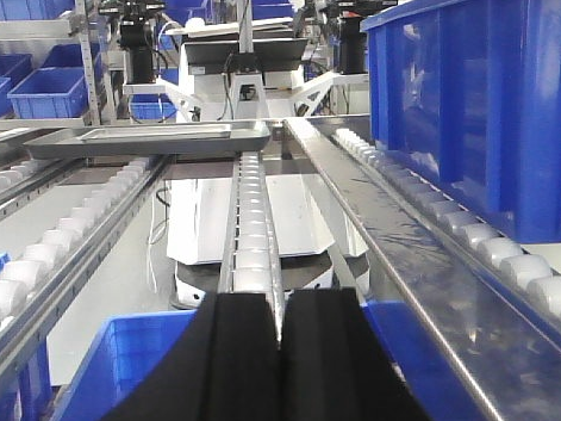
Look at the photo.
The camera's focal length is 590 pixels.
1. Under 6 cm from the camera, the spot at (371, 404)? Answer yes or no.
No.
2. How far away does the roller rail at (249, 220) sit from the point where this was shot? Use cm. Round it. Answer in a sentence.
Relative to the camera, the roller rail at (249, 220) sits at a depth of 47 cm.
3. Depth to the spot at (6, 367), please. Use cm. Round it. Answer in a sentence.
The camera is separated from the spot at (6, 367) by 31 cm.
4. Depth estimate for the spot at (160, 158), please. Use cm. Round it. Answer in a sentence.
The spot at (160, 158) lies at roughly 84 cm from the camera.
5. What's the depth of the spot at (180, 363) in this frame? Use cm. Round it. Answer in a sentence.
From the lens, the spot at (180, 363) is about 9 cm away.
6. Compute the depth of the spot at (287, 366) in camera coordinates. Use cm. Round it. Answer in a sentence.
From the lens, the spot at (287, 366) is about 9 cm away.
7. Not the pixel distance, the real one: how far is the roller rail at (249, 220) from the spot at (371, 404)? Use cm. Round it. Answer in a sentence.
In the real scene, the roller rail at (249, 220) and the spot at (371, 404) are separated by 39 cm, point to point.
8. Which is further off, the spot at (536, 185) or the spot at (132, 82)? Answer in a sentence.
Of the spot at (536, 185) and the spot at (132, 82), the one sitting further away is the spot at (132, 82).
